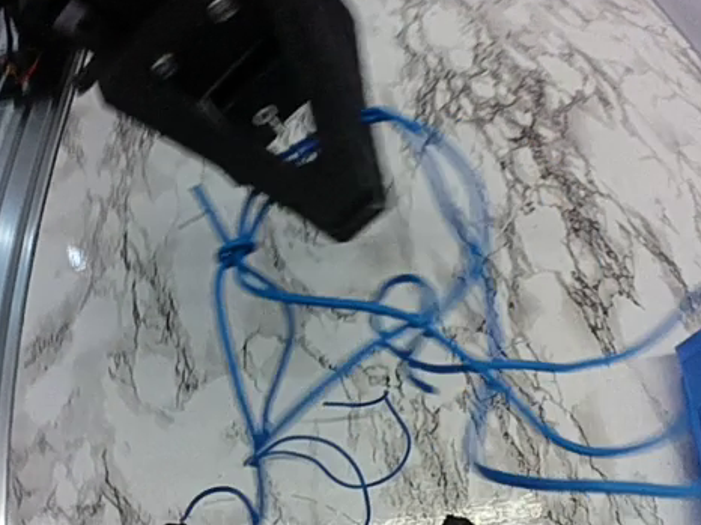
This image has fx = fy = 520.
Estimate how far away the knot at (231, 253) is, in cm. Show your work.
Physical size ~ 2.4 cm
Endpoints: (220, 263), (248, 239)
Size in pixels = sqrt((248 - 220)**2 + (263 - 239)**2) = 37 px
Depth = focal length * physical size / size in pixels = 520 * 2.4 / 37 = 33.7 cm
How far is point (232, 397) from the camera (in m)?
0.290
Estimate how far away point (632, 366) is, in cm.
29.7
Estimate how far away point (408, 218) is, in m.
0.349
